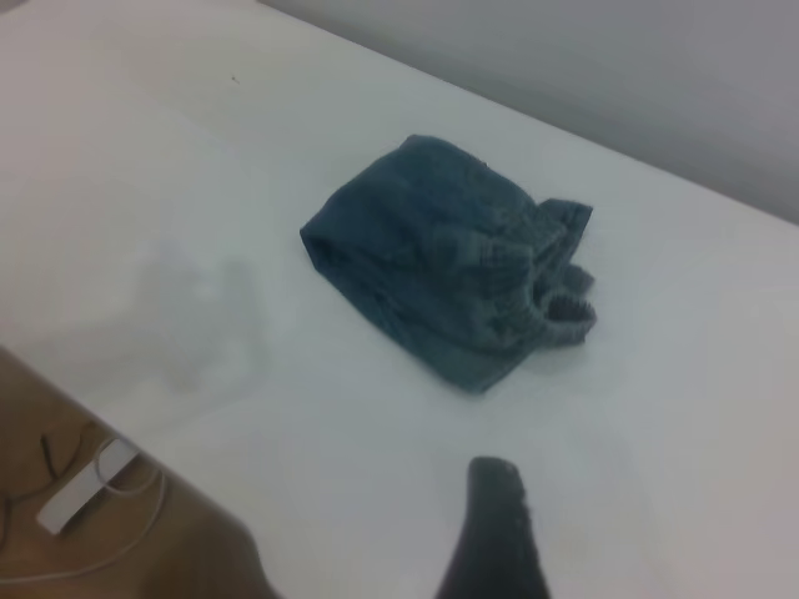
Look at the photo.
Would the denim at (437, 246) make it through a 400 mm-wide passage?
yes
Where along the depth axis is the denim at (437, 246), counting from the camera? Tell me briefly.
From where the picture was taken, the denim at (437, 246) is about 673 mm away.
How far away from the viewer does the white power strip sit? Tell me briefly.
The camera sees the white power strip at a depth of 1461 mm.
